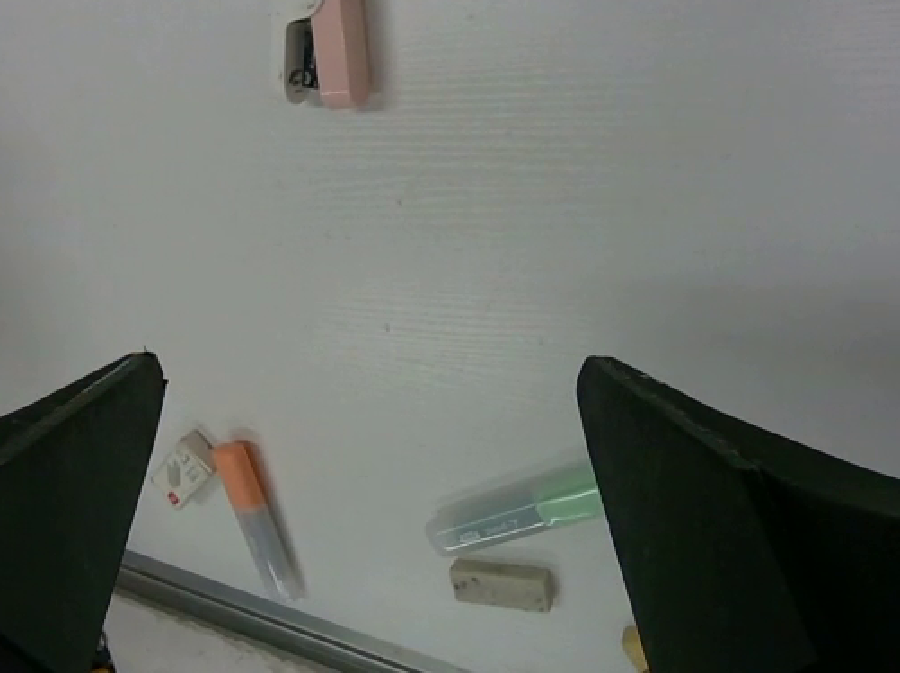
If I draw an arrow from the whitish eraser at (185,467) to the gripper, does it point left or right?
Right
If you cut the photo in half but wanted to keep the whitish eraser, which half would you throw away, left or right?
Right
